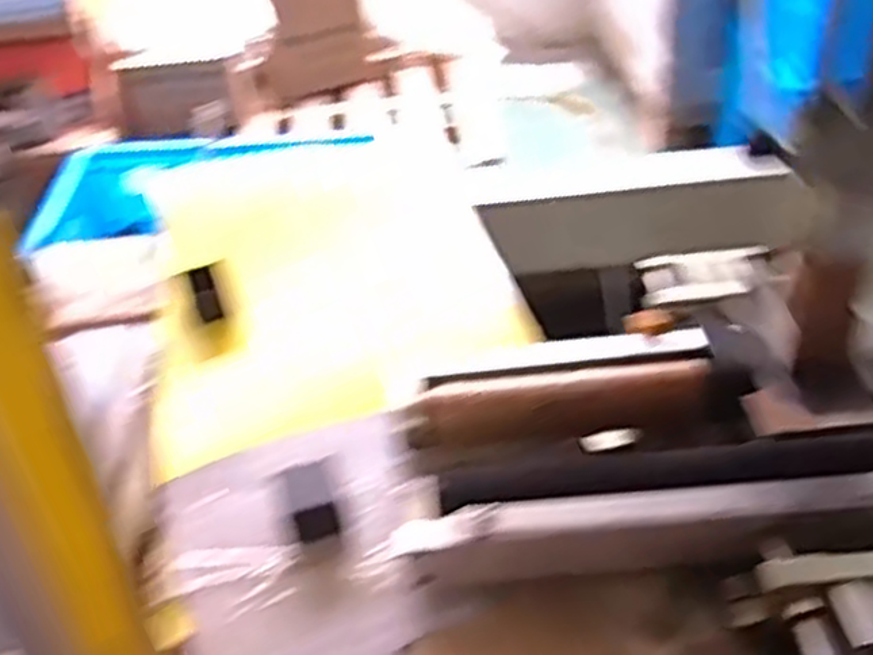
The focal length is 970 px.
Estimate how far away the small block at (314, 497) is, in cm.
70.6
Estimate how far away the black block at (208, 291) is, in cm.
92.3
